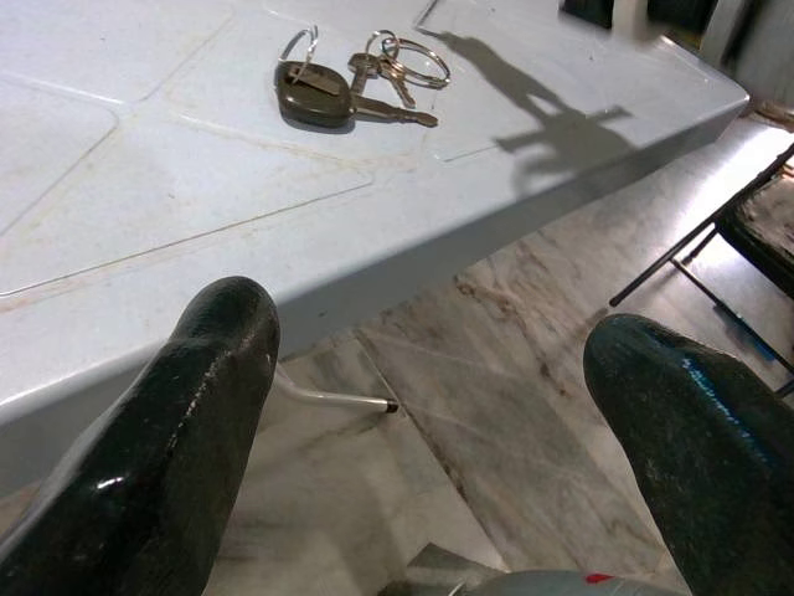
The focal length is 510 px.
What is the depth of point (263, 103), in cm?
21.8
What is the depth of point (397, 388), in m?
0.980
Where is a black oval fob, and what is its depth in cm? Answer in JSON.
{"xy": [307, 104], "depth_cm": 21.1}
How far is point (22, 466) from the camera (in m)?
0.123
